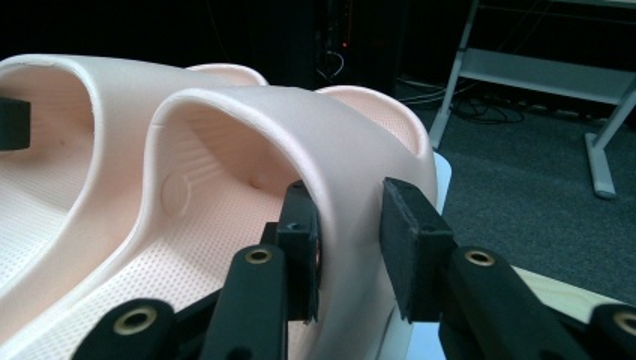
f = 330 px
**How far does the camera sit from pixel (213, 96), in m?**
0.089m

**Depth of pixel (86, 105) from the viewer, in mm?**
179mm

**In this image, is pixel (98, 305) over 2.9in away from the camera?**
yes

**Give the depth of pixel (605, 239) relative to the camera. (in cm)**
123.6cm

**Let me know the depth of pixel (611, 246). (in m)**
1.210m

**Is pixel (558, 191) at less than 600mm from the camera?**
no

